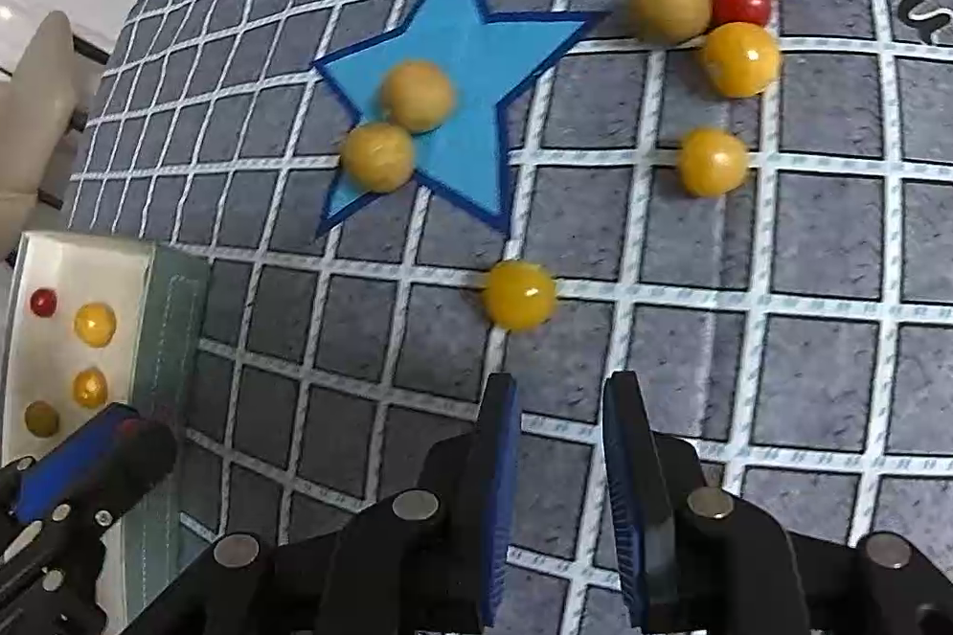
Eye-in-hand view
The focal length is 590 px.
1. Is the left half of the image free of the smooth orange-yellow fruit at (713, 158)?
yes
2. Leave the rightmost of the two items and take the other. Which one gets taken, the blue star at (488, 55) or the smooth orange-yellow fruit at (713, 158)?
the blue star
